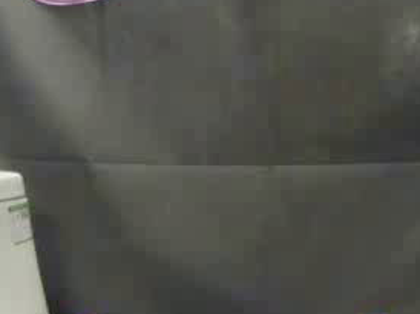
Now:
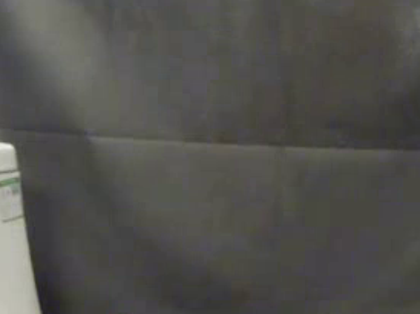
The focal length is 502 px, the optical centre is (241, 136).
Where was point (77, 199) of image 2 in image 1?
[81, 222]
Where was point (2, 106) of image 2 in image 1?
[6, 137]
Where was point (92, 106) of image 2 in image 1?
[92, 133]
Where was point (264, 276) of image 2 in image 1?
[261, 287]
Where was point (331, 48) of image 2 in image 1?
[311, 71]
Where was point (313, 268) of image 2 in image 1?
[307, 278]
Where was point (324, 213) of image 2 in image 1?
[313, 225]
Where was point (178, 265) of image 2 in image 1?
[180, 280]
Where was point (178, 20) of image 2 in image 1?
[168, 51]
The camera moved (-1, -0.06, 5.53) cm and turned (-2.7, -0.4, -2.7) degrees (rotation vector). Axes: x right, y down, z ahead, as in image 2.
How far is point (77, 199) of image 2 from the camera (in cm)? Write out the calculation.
In image 1: (81, 222)
Lens distortion: too large to triangulate
Depth by eye ≈ 80.5 cm
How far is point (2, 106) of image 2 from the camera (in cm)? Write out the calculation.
In image 1: (6, 137)
Lens distortion: too large to triangulate
Depth by eye ≈ 79.8 cm
